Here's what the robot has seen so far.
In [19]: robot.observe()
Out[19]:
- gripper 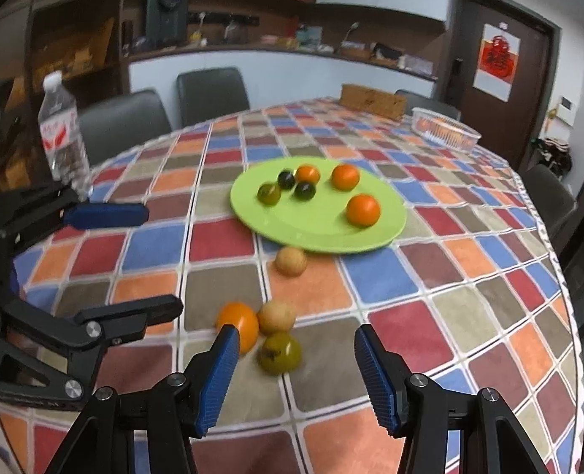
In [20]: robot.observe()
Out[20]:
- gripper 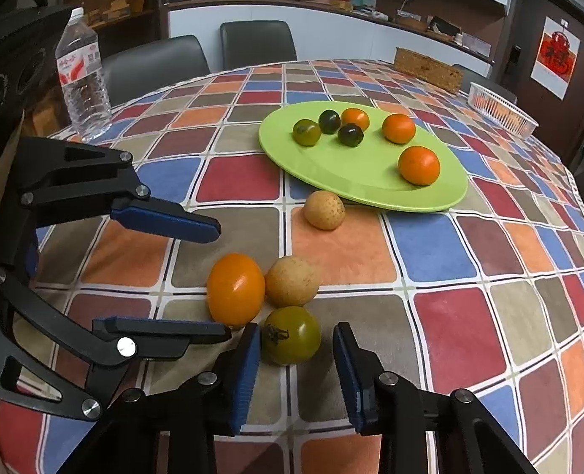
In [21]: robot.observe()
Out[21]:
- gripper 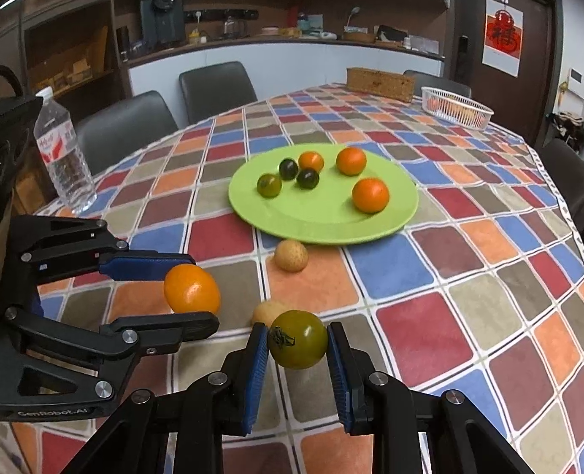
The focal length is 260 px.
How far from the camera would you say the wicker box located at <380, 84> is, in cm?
80.5
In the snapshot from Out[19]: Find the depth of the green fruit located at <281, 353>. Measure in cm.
15.5
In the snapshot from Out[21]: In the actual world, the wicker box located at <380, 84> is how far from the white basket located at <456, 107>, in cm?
31.9
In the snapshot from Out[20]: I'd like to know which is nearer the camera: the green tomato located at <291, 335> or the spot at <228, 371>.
spot at <228, 371>
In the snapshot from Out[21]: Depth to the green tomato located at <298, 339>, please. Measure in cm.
10.0
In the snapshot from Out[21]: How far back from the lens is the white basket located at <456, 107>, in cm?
59.3
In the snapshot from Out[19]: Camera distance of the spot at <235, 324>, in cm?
16.5
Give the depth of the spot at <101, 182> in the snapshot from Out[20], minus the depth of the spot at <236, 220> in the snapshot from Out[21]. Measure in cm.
-17.9
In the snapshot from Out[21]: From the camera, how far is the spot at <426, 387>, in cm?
13.8
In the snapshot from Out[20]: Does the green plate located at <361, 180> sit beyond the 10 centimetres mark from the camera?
yes
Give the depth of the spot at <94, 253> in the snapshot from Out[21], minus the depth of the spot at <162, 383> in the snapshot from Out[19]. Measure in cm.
4.6
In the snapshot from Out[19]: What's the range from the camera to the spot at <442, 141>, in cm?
72.2
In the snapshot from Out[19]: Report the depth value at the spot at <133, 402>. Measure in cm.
6.2
